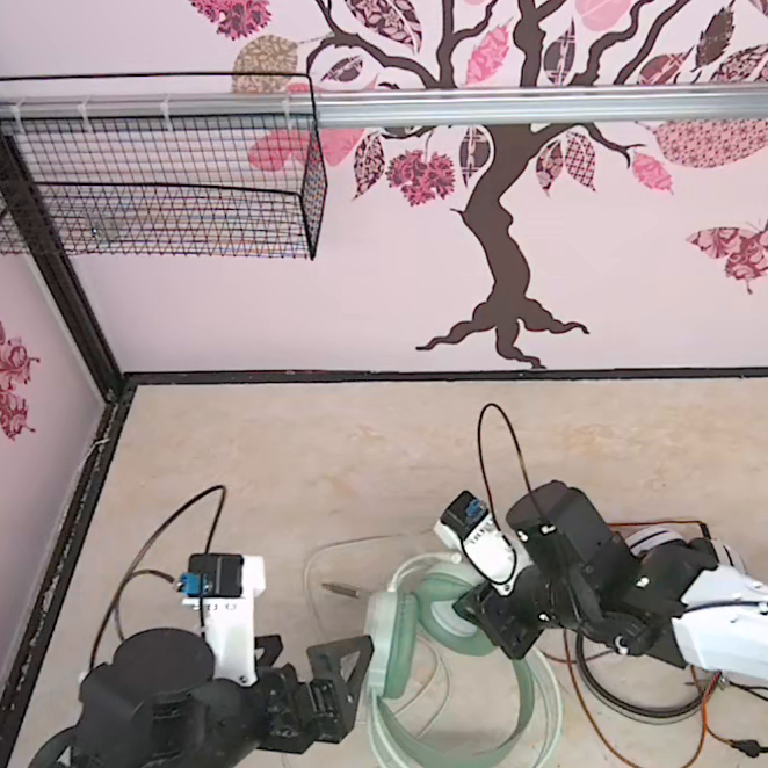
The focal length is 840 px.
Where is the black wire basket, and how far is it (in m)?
(138, 165), 0.958 m
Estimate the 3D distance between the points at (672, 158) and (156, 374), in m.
0.814
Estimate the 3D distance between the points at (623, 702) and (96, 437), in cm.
83.2
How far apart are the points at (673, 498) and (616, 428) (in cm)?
13.6
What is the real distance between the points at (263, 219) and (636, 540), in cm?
52.7
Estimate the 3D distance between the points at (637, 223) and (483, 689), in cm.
62.0
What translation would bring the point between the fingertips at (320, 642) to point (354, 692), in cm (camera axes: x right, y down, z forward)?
3.6, 2.3, -6.2
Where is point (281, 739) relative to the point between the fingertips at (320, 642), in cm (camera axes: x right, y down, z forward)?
-1.0, 4.7, -9.5
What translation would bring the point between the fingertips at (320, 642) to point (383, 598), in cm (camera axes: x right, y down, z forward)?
3.9, -1.7, 11.0
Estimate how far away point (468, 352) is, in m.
1.239
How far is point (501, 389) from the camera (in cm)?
123.2
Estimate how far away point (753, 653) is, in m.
0.563
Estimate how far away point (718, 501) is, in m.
1.097
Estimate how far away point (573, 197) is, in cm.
106.4
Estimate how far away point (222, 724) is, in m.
0.553
